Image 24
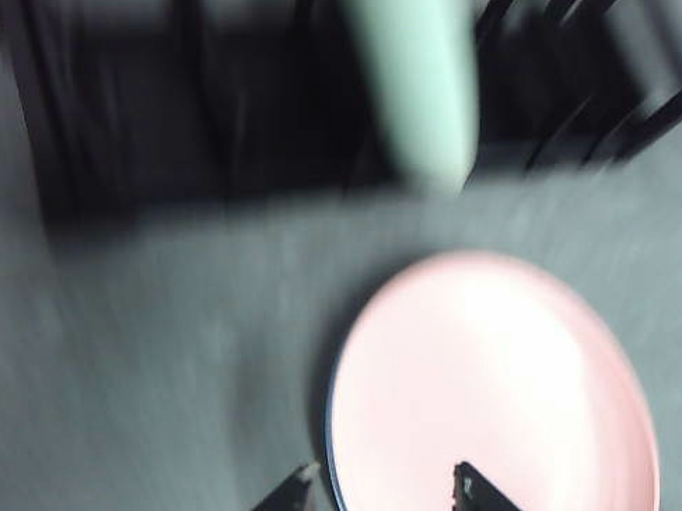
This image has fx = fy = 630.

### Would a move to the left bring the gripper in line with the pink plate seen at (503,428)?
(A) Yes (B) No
(B)

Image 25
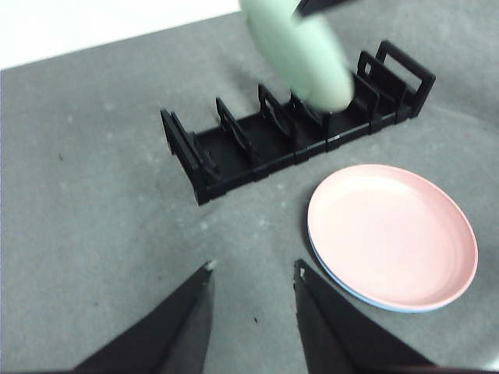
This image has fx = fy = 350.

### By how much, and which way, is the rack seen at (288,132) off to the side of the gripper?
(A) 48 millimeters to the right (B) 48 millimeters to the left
(A)

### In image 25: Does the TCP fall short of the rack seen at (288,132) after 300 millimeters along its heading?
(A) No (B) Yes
(B)

